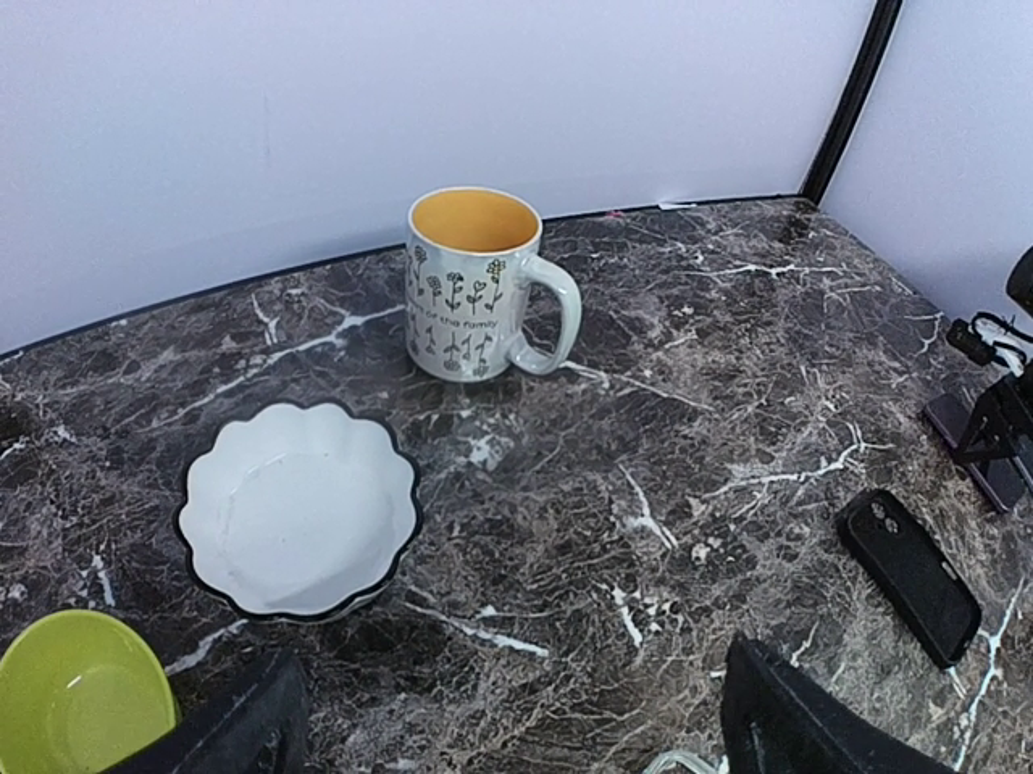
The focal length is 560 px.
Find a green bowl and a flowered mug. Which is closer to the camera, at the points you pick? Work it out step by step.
Green bowl: at (87, 700), depth ≈ 20.4 cm
Flowered mug: at (475, 265), depth ≈ 32.4 cm
Depths: 20.4 < 32.4
Closer to the camera: green bowl
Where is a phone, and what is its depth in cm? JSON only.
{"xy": [927, 592], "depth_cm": 31.8}
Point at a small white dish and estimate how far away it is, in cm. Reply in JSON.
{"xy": [299, 520], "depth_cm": 30.8}
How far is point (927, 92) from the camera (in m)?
0.576
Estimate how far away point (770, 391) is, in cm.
44.8
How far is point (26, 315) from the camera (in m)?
0.378
